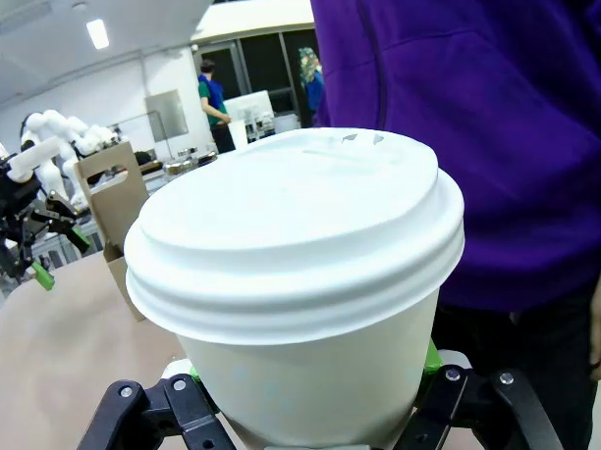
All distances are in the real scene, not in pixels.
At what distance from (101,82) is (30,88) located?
4.201ft

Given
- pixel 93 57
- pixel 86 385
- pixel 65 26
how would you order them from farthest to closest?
pixel 93 57 > pixel 65 26 > pixel 86 385

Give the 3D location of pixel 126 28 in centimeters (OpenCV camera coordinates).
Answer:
(-221.7, -253.1, 370.2)

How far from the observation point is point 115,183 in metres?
0.458

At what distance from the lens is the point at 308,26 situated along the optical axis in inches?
240.03

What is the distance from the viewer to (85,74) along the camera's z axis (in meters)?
4.914

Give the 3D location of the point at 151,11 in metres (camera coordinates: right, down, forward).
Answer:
(-1.739, -2.535, 3.420)

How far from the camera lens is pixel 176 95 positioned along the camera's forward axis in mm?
5636

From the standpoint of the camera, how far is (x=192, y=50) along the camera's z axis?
5606mm

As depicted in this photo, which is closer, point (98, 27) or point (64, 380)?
point (64, 380)

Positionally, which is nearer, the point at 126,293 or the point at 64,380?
the point at 64,380

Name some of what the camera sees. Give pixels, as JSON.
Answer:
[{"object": "cup", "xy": [305, 285]}]

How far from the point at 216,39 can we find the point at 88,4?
3373mm

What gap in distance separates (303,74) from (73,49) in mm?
3086

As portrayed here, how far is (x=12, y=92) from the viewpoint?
12.939 feet

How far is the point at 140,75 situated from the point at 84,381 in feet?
20.494

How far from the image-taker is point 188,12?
389.4 cm

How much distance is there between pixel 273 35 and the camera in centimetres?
610.6
